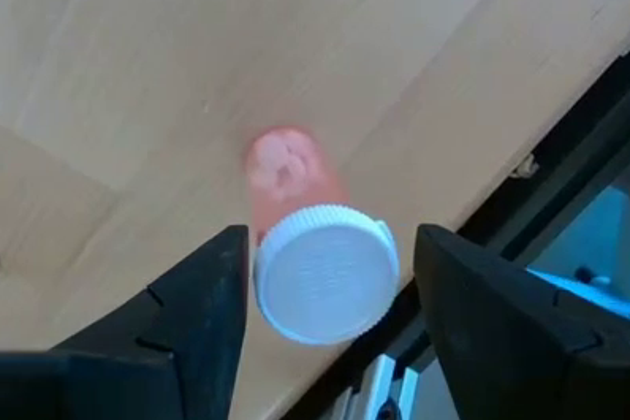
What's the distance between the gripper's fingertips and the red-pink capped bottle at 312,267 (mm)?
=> Roughly 21 mm.
